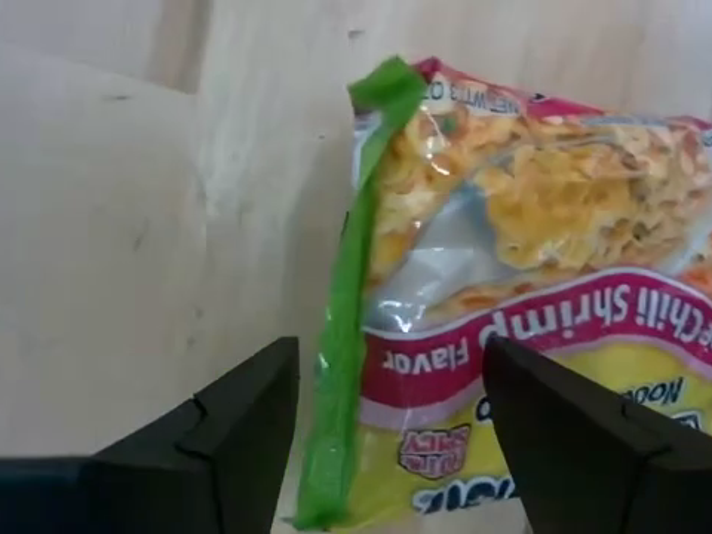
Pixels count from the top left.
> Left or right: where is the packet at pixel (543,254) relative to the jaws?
Right.
